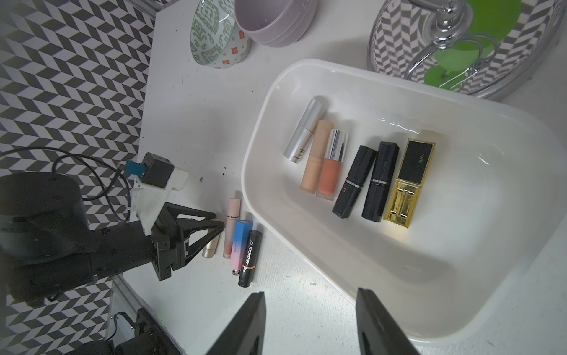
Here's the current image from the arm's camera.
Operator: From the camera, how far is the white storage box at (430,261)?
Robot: 188 millimetres.
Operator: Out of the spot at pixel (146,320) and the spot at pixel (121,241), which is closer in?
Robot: The spot at pixel (121,241).
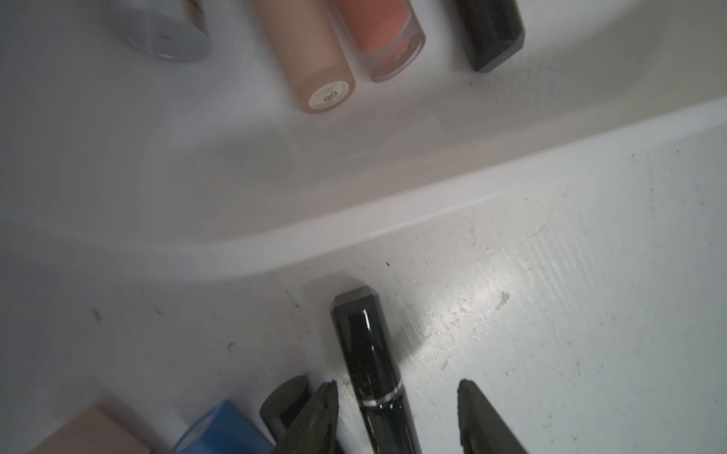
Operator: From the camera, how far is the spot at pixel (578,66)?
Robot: 116 millimetres.
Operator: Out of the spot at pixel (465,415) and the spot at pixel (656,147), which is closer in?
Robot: The spot at pixel (465,415).
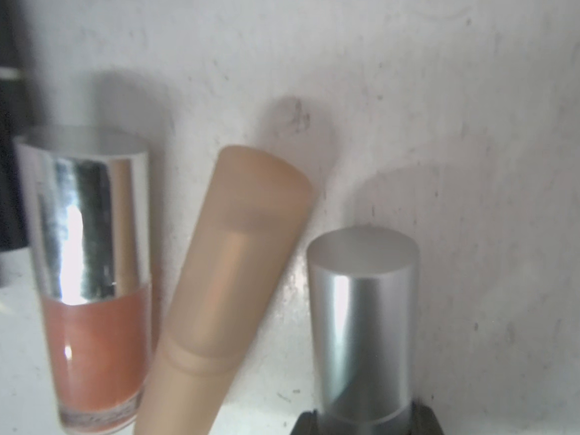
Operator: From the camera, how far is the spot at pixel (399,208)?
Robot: 72 millimetres.
